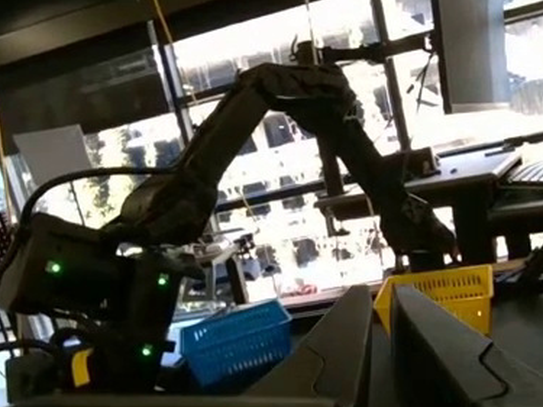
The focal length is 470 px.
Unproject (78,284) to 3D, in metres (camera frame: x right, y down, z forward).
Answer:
(-0.144, 0.062, 0.368)

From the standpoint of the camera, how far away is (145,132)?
3460 mm

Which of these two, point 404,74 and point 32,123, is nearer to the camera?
point 404,74

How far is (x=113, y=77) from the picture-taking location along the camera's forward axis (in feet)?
11.300

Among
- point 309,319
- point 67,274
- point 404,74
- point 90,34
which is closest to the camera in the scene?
point 67,274

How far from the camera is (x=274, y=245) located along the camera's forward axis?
335.4cm

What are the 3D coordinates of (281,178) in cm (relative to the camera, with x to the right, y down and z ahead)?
(7.9, -16.7, 327.9)

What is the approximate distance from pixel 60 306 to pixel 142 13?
3.181 metres

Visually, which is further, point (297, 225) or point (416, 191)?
point (297, 225)

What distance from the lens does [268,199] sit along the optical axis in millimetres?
3320

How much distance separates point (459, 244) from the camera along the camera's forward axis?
986 millimetres

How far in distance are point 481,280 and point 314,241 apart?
266.6 centimetres

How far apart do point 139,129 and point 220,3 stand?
1029 millimetres

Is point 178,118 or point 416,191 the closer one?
point 416,191

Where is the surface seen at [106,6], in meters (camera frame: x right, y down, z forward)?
(-1.059, -1.275, 3.230)

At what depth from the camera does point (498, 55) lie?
1207 millimetres

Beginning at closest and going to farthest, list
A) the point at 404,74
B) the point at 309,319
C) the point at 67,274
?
the point at 67,274, the point at 309,319, the point at 404,74

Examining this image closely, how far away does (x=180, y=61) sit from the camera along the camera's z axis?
131.36 inches

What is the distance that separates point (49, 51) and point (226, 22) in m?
1.288

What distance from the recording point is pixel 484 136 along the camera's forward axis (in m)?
2.914

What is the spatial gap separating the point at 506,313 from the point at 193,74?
3043mm

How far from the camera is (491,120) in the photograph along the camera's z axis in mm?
2907

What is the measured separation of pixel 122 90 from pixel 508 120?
103.67 inches
